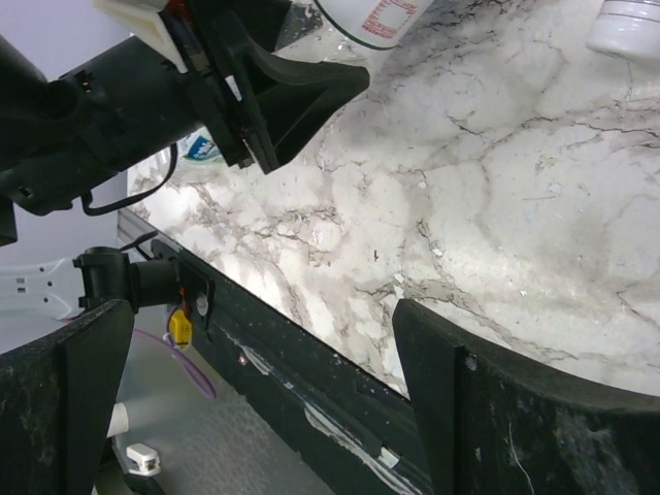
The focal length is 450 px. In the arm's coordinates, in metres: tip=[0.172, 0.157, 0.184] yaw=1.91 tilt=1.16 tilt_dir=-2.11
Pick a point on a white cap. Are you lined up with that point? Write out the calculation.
White cap: at (636, 33)
Spot straight below the gripper: (524, 264)
Gap right in the picture ~ 0.059 m
Gap up in the picture ~ 0.098 m
Picture right, in the arm's axes = (cos(yaw), sin(yaw)) = (cos(1.91), sin(1.91)) = (-0.333, 0.943)
Picture up, in the arm's axes = (-sin(yaw), cos(yaw)) = (-0.943, -0.333)
Move = gap right * picture right + gap up * picture up = 0.059 * (-0.333, 0.943) + 0.098 * (-0.943, -0.333) = (-0.112, 0.023) m
New position = tip + move = (0.172, 0.157) + (-0.112, 0.023) = (0.060, 0.180) m
Length of the move = sqrt((-0.112)**2 + 0.023**2) = 0.114 m
Lined up (within 0.02 m)? 0.114 >= 0.02, so no
